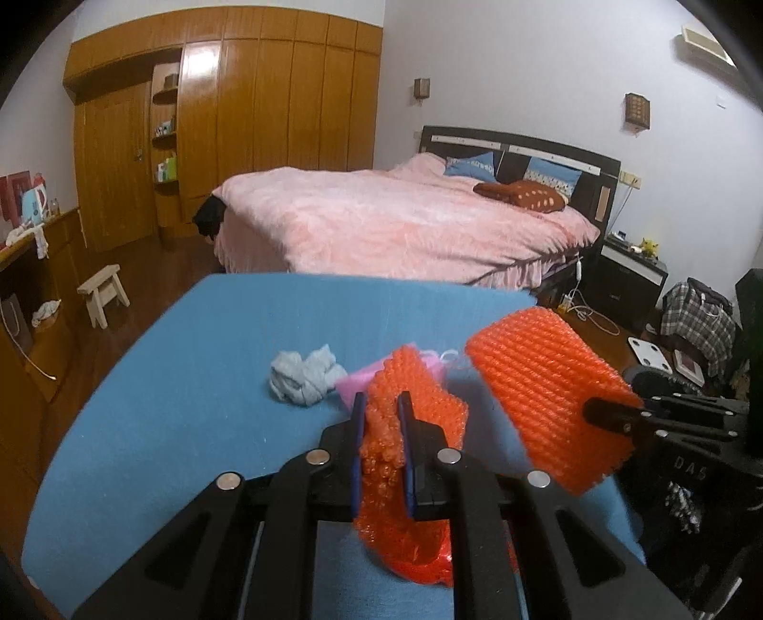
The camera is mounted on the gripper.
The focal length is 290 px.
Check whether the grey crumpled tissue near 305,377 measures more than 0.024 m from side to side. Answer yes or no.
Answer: yes
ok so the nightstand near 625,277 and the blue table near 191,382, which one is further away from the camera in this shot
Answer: the nightstand
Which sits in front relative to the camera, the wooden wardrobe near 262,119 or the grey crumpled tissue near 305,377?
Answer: the grey crumpled tissue
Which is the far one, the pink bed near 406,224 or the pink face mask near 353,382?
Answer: the pink bed
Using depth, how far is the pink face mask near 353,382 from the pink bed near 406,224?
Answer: 0.565 m
